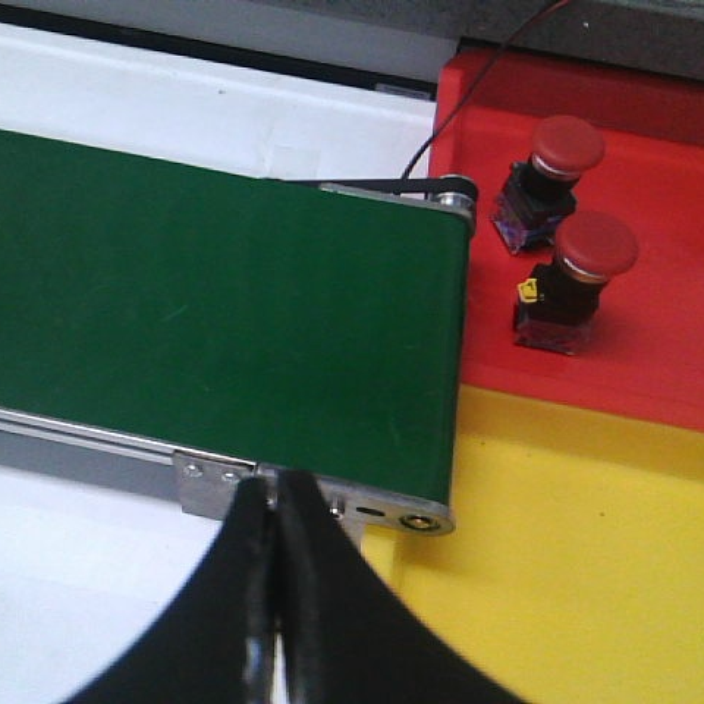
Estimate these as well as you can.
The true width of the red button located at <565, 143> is 36 millimetres.
